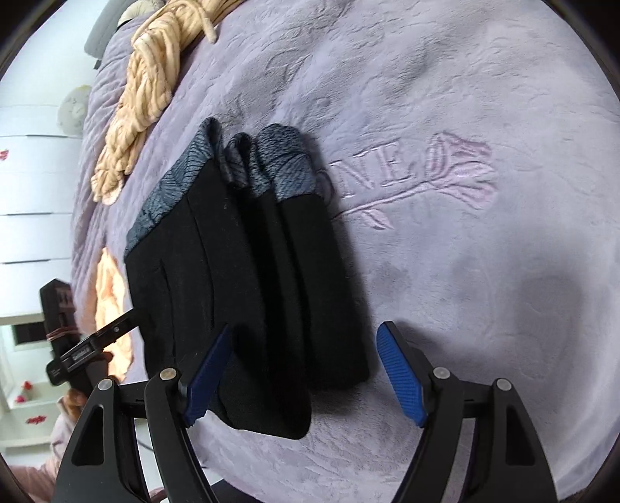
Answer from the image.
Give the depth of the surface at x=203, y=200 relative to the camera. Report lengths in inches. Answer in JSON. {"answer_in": 5.3}
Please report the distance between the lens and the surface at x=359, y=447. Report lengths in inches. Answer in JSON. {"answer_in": 4.6}
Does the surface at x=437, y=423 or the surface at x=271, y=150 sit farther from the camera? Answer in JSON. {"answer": "surface at x=271, y=150"}
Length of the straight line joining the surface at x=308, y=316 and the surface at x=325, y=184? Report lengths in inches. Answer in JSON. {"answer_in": 3.3}
